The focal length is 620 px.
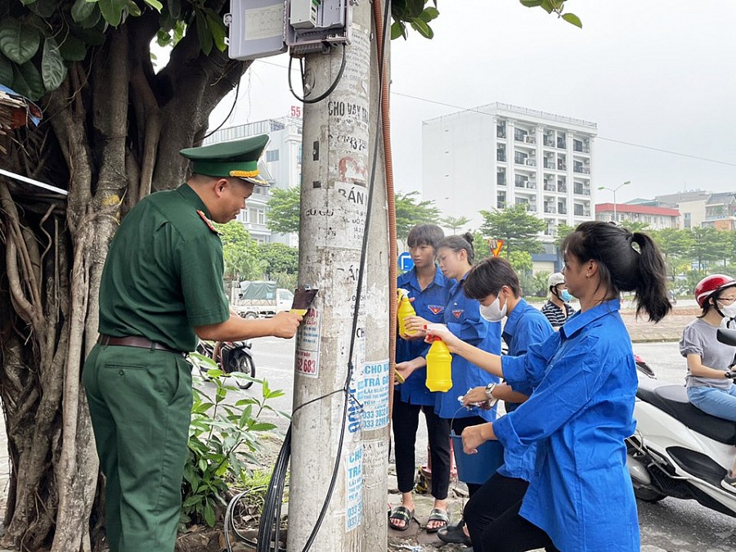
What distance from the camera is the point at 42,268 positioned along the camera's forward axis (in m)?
2.95

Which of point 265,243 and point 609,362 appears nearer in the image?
point 609,362

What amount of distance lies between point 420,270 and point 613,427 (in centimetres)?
227

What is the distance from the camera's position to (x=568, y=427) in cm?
201

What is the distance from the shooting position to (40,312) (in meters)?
2.88

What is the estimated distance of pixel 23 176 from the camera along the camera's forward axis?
9.57 feet

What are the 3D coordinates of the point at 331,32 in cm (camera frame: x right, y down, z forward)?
(-12, -83, 210)

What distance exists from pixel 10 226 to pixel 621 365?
2.65 m

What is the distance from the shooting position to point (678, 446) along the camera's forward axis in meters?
3.76

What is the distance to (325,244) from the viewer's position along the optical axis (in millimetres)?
2121

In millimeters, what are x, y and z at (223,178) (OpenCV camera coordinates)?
(-533, -359, 2271)

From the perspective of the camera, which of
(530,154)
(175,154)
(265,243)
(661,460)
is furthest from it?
(530,154)

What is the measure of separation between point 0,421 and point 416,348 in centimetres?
457

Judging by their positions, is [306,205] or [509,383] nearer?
[306,205]

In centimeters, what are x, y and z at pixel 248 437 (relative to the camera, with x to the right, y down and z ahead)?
(-63, 85, 322)

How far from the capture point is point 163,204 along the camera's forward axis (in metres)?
2.20

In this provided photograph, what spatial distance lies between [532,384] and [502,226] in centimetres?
4300

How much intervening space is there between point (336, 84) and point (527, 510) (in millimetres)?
1603

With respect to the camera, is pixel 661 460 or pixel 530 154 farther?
pixel 530 154

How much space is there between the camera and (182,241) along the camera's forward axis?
6.89ft

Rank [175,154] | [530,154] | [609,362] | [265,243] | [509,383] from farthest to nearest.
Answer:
[530,154], [265,243], [175,154], [509,383], [609,362]

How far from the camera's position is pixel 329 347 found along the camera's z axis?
211 cm

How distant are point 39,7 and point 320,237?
1.61 m
